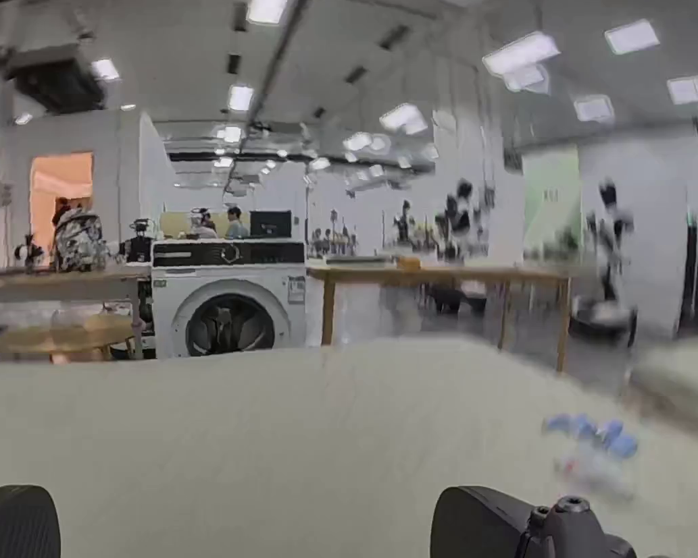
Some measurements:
Q1. Pick the farther one: point (196, 413) or point (302, 397).
A1. Point (302, 397).

Q2. what is the distance from camera to point (45, 62) minus the distance to point (424, 266)
(in m) Roughly is fine.
A2. 1.7 meters.

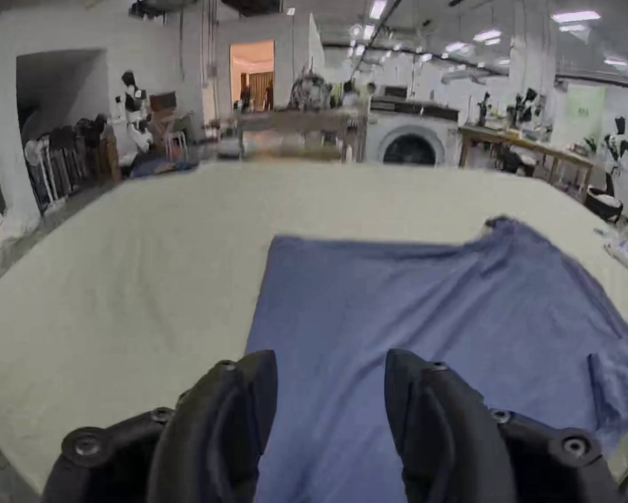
Q3. Pick the farther one: point (282, 368) or point (367, 85).
A3. Point (367, 85).

Q4. what is the distance from camera to point (288, 128) minus the distance to point (461, 196)
(in m) Roughly is fine.
A4. 0.8 meters.

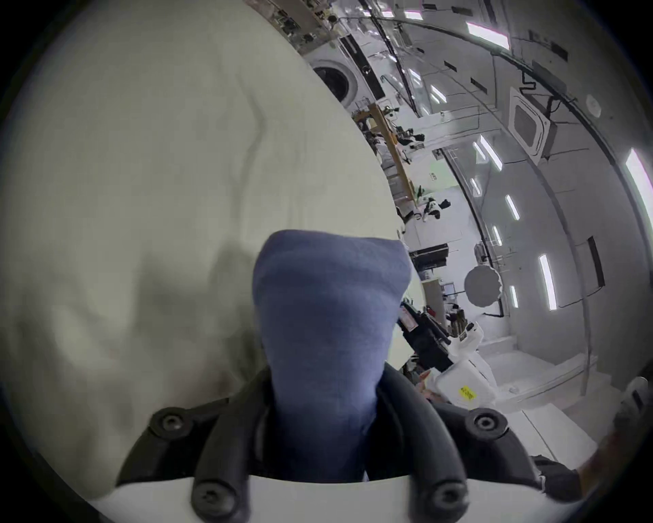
Q5. Pick the farther one: point (380, 94) or point (457, 115).
A5. Point (457, 115).

Q6. what is the distance from camera to point (420, 231) minus the distance to point (434, 293)
(in m) Roughly is fine.
A6. 1.4 meters.

